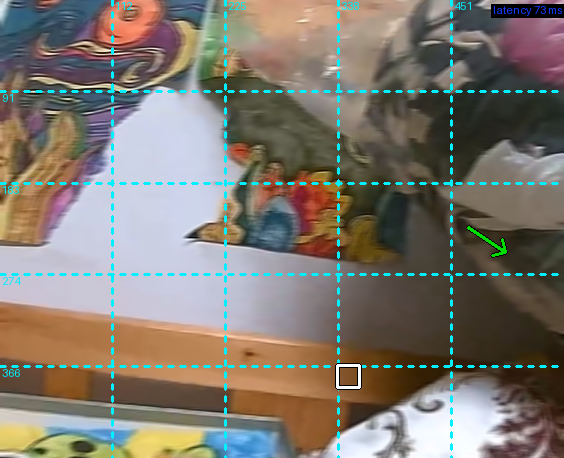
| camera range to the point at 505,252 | 41.6cm. |
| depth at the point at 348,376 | 53.1cm. |
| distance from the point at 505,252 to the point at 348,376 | 20.7cm. |
